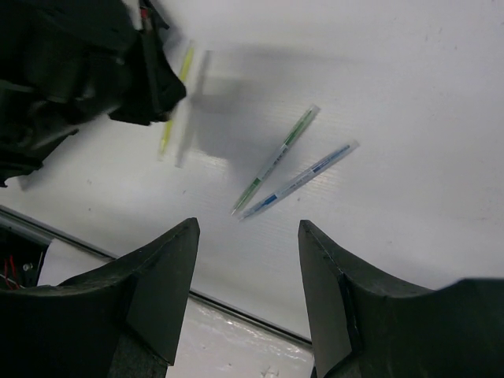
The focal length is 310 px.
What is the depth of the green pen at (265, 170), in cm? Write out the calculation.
True size ≈ 15.4 cm
Edges: (232, 214), (316, 106)
Size in pixels = √((316 - 232)² + (214 - 106)²) = 137 px
Distance from the camera = focal length · true size / size in pixels = 310 · 15.4 / 137 = 34.8 cm
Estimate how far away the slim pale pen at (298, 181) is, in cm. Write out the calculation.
True size ≈ 14.6 cm
Edges: (245, 218), (356, 142)
Size in pixels = √((356 - 245)² + (218 - 142)²) = 135 px
Distance from the camera = focal length · true size / size in pixels = 310 · 14.6 / 135 = 33.5 cm
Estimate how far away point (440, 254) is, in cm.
28.3
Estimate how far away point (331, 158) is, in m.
0.323
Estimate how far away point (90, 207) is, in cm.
44.2
